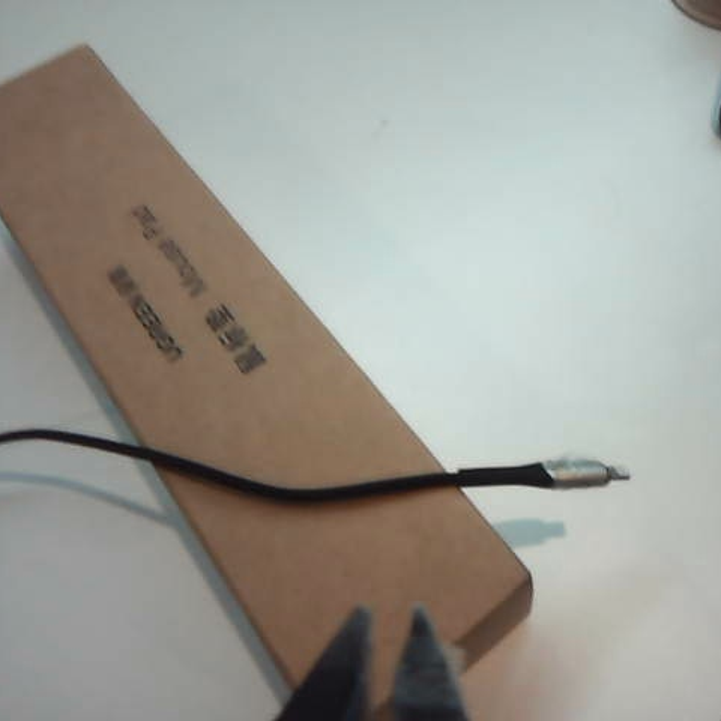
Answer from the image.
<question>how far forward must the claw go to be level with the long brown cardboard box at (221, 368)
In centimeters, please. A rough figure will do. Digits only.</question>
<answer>12</answer>
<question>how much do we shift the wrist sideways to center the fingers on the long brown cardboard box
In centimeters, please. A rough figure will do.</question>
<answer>left: 7</answer>
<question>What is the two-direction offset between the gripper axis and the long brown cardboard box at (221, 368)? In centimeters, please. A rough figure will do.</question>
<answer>left: 7, down: 3</answer>
